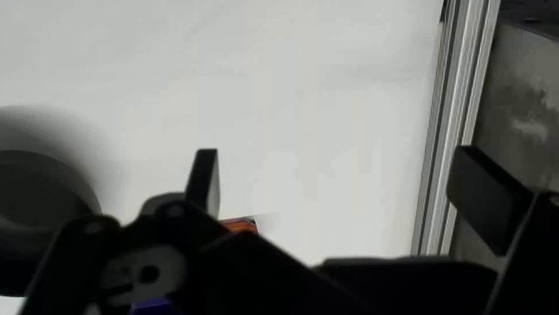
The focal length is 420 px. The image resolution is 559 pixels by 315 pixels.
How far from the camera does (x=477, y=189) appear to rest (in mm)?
143

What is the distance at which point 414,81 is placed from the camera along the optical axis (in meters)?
0.49

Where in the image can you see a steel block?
[540,115]

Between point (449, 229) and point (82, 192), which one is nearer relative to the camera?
point (82, 192)

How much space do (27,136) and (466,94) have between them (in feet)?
1.57

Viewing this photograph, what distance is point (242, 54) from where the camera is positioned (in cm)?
43.4

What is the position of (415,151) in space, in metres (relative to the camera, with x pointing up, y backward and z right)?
(0.008, -0.533, 0.171)

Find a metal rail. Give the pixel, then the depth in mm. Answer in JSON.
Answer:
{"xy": [456, 98], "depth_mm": 480}

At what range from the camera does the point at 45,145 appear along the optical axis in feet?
1.44

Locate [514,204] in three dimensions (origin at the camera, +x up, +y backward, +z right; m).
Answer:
(-0.014, -0.123, 0.068)

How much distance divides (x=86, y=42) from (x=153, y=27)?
6.5 cm

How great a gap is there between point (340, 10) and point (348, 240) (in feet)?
1.02

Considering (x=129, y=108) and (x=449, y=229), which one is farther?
(x=449, y=229)

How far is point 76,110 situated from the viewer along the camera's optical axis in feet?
1.40

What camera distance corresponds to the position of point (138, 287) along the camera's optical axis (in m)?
0.11

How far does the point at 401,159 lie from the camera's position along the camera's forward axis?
0.53m

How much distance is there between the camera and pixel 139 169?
47.6cm

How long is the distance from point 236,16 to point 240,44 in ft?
0.09
